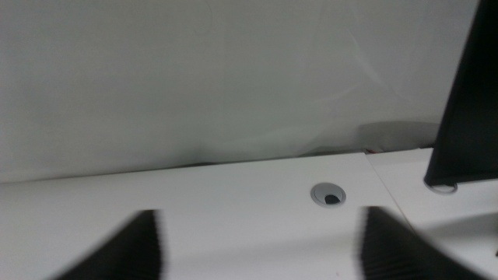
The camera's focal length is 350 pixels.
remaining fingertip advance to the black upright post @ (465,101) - 0.297m.
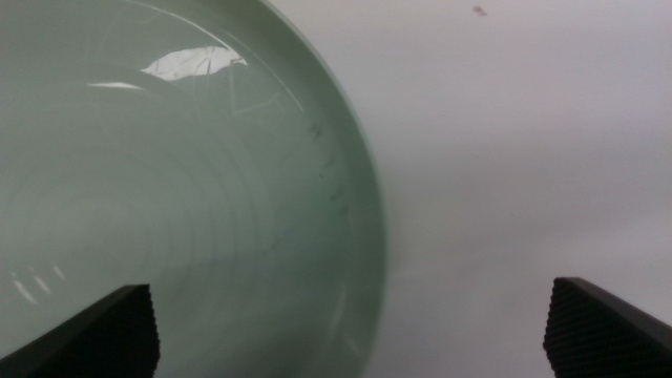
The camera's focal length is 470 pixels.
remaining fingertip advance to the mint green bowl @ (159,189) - 0.050m.
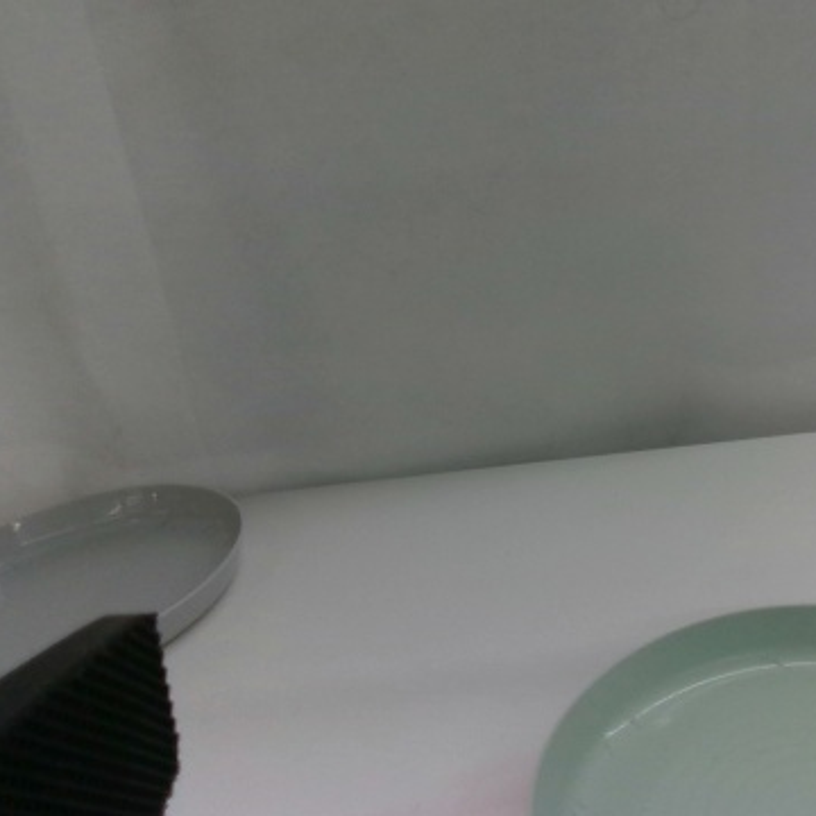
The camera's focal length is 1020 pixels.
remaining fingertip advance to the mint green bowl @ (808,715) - 0.219m.
